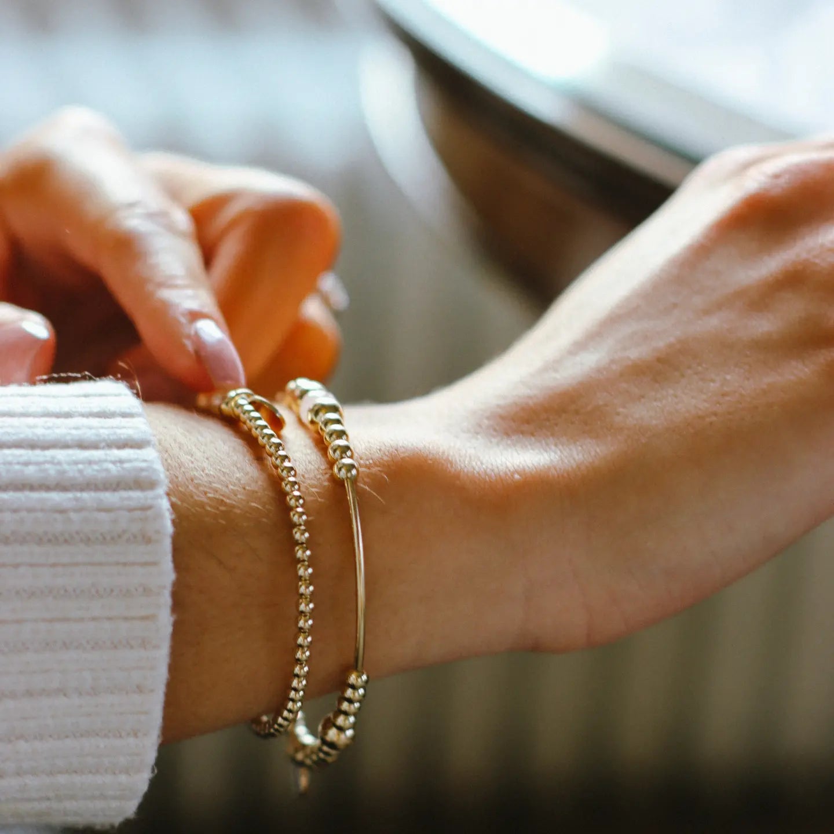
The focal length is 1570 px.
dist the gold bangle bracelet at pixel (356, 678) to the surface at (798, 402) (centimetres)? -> It comes to 9 centimetres.
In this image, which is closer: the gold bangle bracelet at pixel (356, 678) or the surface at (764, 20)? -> That would be the gold bangle bracelet at pixel (356, 678).
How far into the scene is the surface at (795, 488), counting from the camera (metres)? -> Depth: 0.28 metres.
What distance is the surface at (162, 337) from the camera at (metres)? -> Estimated at 0.29 metres.
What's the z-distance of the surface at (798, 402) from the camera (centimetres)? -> The surface at (798, 402) sits about 28 centimetres away.
